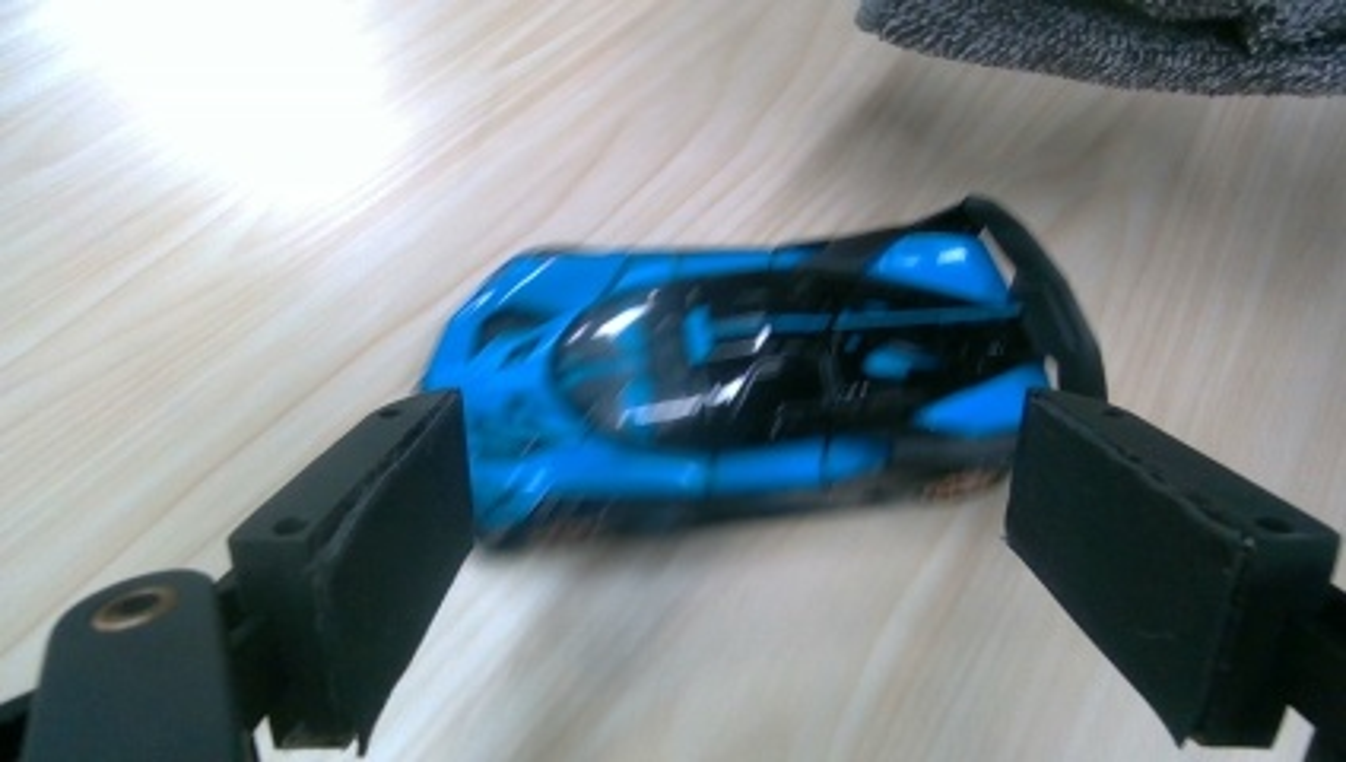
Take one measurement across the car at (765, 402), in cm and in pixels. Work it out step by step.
True size ≈ 6.2 cm
Endpoints: (747, 247), (779, 509)
Size in pixels = √((779 − 747)² + (509 − 247)²) = 264 px
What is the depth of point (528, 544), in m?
0.155
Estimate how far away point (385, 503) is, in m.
0.072
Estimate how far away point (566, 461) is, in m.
0.140
